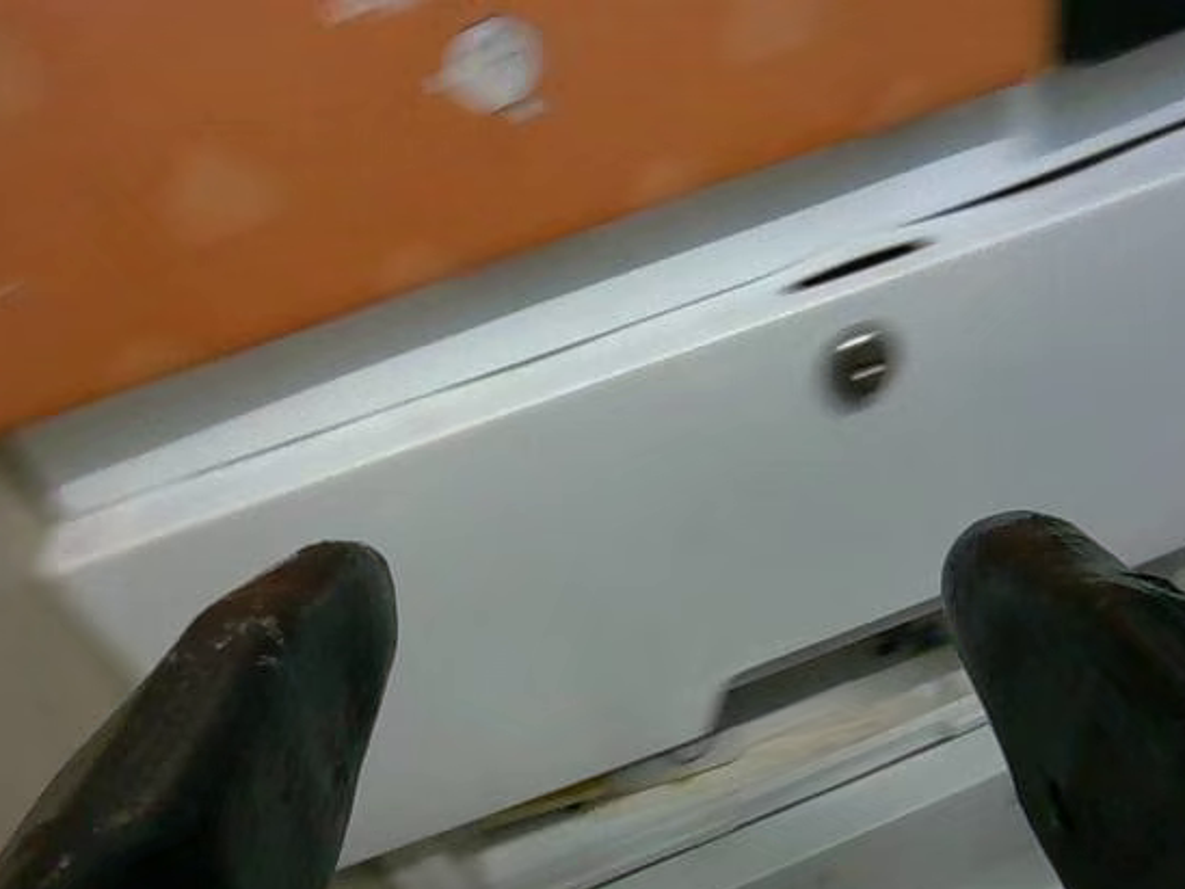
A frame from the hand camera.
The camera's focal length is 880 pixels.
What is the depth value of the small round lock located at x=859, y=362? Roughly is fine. 0.23 m.
